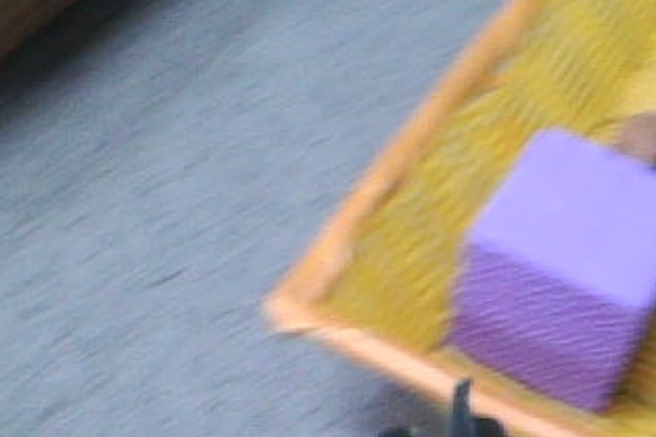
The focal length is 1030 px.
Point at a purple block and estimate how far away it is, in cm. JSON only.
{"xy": [577, 245], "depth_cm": 32.3}
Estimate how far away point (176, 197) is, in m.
0.444
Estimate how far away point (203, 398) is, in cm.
37.4
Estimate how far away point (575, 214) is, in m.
0.332
